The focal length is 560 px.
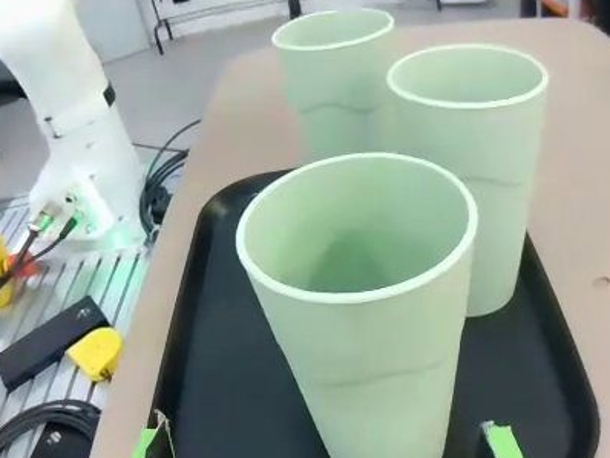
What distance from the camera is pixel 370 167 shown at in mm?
228

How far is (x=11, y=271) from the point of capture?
2.238 ft

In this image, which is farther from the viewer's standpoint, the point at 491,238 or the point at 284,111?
the point at 284,111

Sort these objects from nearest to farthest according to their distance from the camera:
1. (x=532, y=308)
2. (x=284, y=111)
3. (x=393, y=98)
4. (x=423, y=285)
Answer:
(x=423, y=285) < (x=393, y=98) < (x=532, y=308) < (x=284, y=111)

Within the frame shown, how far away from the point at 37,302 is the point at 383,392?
0.64 metres

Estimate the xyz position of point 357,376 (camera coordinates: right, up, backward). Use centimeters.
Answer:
(1.9, -5.2, -19.3)

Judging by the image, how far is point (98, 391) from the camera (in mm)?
553

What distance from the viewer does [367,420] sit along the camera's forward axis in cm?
21.6

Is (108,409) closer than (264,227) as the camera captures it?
No

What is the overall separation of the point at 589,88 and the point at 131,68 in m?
3.66

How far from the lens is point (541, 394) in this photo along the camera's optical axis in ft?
0.96

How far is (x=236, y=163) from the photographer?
56.9 centimetres

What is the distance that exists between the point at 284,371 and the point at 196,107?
268.3 centimetres

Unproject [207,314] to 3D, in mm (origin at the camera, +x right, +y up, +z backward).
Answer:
(-71, -62, -396)

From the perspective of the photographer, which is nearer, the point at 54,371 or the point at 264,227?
the point at 264,227

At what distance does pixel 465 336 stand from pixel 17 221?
81.2 cm

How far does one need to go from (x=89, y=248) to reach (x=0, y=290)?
0.14m

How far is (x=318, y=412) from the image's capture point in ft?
0.76

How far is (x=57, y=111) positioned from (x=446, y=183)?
60.8 cm

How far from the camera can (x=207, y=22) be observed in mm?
3808

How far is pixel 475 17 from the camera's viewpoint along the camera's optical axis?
3.26 meters

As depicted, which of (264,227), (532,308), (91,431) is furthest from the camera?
(91,431)

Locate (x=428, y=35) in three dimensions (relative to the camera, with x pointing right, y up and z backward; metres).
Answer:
(0.181, 0.291, -0.786)
